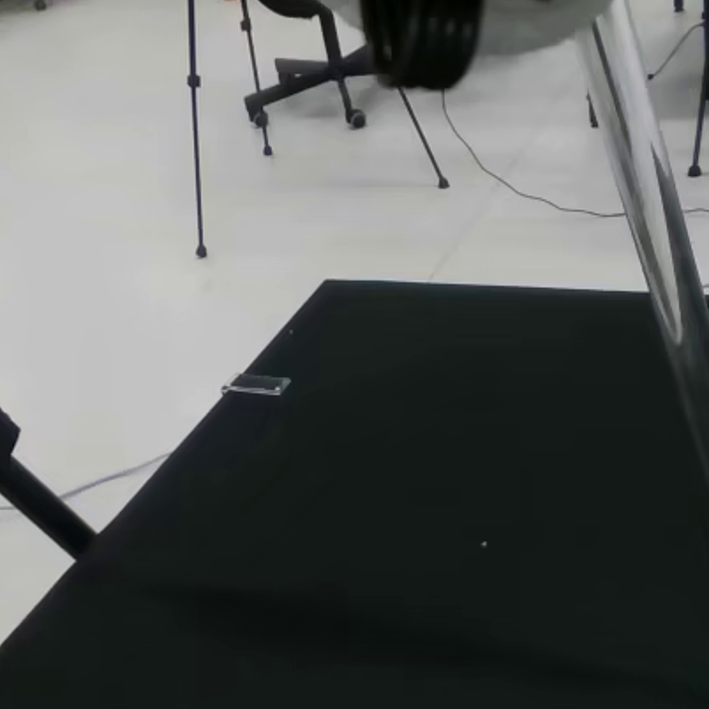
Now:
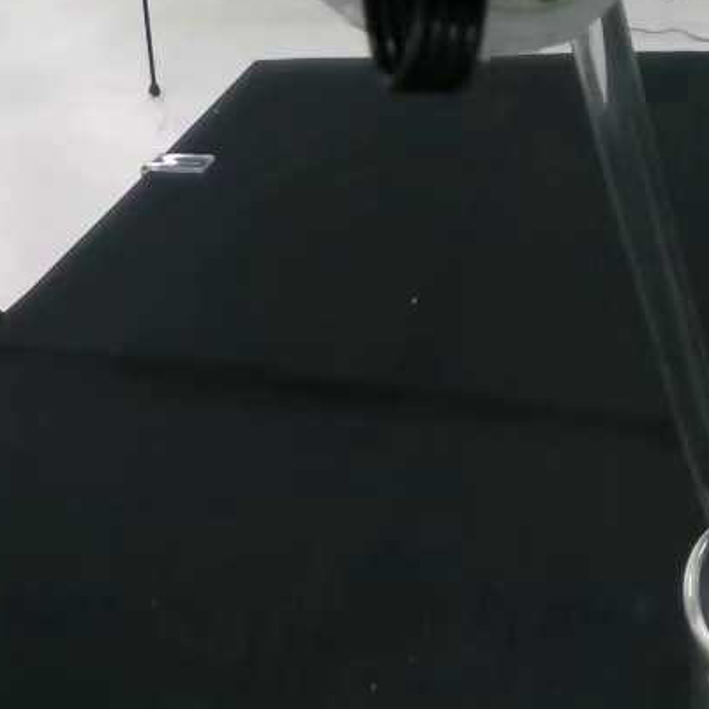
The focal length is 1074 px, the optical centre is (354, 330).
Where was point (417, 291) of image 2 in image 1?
[488, 533]
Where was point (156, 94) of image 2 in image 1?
[202, 255]
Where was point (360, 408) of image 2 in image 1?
[440, 656]
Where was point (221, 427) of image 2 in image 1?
[307, 669]
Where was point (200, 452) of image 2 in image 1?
[288, 695]
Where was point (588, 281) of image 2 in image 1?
[651, 532]
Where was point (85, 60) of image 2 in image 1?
[135, 222]
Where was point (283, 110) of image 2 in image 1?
[353, 333]
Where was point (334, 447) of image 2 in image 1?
[416, 697]
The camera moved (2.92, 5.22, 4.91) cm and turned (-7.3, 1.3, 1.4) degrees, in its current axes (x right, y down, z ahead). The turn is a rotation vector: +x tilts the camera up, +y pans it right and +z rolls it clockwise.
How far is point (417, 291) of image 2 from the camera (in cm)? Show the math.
Match in image 1: (488, 533)
Lens distortion: small
Without the rotation = (488, 533) rotated by (7.3, -1.3, -1.4) degrees = (465, 391)
Shift in y = 391 − 291 = 100 px
Pixels from centre = 391 − 330 = 61 px
Depth = (focal length × move down − pixels from centre × move ahead) / shift = (1074 × 5.22 − 61 × 4.91) / 100 = (5606.28 − 299.51) / 100 = 5306.77 / 100 = 53.1 cm
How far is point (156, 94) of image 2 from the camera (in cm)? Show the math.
Match in image 1: (202, 255)
Lens distortion: small
Without the rotation = (202, 255) rotated by (7.3, -1.3, -1.4) degrees = (171, 119)
Shift in y = 119 − 94 = 25 px
Pixels from centre = 119 − 330 = -211 px
Depth = (focal length × move down − pixels from centre × move ahead) / shift = (1074 × 5.22 − (-211) × 4.91) / 25 = (5606.28 − (-1036.01)) / 25 = 6642.29 / 25 = 265.7 cm
